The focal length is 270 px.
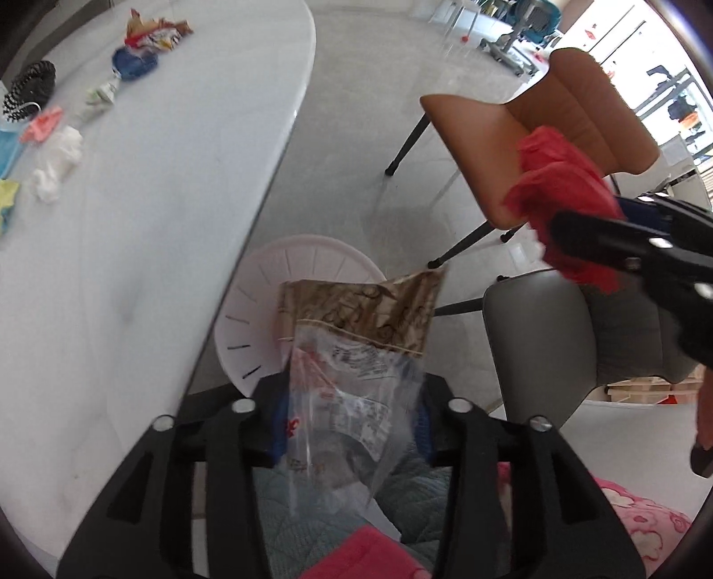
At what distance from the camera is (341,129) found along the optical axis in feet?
3.459

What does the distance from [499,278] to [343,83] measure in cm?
121.7

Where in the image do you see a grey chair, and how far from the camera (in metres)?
(557, 348), 0.537 metres

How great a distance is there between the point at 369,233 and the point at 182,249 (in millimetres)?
886

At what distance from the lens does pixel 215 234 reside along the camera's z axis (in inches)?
5.42

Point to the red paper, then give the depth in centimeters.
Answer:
(562, 187), 7.8 centimeters

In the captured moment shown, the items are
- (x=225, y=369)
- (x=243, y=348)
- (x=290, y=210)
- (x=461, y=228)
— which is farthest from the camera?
(x=461, y=228)

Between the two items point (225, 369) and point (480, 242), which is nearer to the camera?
point (225, 369)

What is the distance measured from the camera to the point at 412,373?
92 millimetres

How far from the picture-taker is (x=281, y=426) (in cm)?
8.0

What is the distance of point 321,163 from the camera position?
100.2cm

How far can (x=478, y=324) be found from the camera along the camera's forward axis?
1016mm

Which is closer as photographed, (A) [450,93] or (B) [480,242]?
(B) [480,242]

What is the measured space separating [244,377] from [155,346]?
260 mm

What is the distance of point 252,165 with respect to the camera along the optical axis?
14.9cm

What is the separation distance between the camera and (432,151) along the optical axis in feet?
3.713

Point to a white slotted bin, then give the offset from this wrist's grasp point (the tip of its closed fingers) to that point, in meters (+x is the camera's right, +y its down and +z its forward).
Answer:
(250,321), offset (-0.178, 0.020, 0.327)

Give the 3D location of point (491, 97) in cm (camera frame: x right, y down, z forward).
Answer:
(100.9, -139.2, 142.0)

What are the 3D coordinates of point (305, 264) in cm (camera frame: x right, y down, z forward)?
(-7.7, -4.3, 44.7)

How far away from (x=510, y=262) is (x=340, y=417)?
1.271 metres
